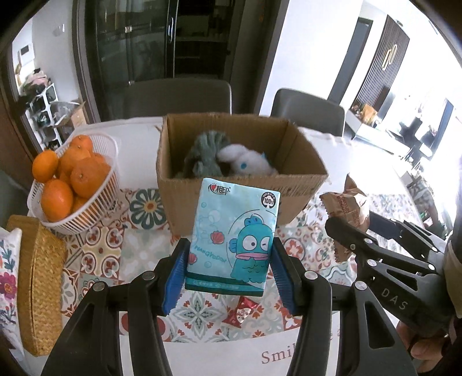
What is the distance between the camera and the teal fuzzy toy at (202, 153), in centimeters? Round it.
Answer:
26 cm
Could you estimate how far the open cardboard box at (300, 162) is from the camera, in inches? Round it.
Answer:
12 in
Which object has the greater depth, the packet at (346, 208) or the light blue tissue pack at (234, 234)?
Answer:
The packet
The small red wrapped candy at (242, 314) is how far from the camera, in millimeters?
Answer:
225 mm
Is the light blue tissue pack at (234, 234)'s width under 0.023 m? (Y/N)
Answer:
N
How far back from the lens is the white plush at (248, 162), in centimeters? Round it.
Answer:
31 cm
